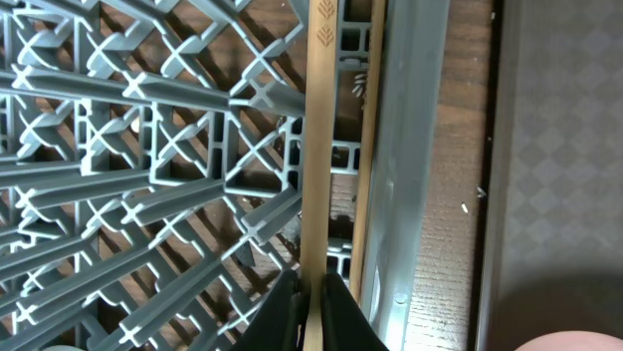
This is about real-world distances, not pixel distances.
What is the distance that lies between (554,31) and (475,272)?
0.14m

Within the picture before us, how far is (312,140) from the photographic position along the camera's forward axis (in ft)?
0.28

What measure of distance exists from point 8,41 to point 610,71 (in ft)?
1.21

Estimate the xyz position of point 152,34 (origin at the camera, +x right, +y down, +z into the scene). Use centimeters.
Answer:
(-10.5, -9.3, 21.1)

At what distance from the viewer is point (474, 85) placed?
0.616 feet

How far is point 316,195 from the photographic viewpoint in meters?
0.09

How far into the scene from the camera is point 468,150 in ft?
0.63

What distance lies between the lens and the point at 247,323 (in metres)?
0.21

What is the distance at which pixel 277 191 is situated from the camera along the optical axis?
8.05 inches

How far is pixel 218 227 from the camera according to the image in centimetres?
22.4

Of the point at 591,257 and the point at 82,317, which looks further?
the point at 82,317

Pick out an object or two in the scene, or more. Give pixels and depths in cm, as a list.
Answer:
- chopsticks (319, 144): 8.7 cm

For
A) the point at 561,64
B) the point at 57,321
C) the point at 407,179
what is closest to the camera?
the point at 407,179

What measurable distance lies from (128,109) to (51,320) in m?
0.16

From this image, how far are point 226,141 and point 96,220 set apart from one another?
0.11 meters

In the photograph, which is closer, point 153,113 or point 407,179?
point 407,179

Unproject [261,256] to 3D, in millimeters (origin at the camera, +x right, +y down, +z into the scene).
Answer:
(-34, 55, 220)

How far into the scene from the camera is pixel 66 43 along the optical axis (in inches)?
8.60
